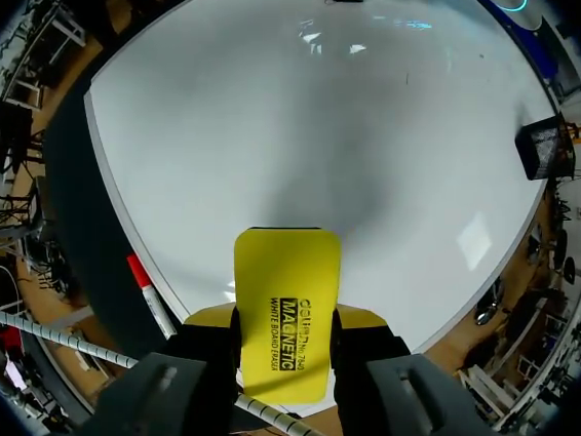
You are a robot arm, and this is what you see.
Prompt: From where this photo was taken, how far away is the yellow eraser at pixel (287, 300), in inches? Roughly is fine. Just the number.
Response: 4

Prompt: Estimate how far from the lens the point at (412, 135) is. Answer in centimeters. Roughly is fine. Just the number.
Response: 18

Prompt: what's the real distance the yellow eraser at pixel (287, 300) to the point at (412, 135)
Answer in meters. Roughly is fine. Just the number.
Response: 0.19

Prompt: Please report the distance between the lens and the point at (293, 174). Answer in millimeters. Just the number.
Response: 181

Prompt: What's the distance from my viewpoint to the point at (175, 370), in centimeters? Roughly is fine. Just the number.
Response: 5

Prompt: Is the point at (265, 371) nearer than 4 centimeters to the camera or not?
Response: no

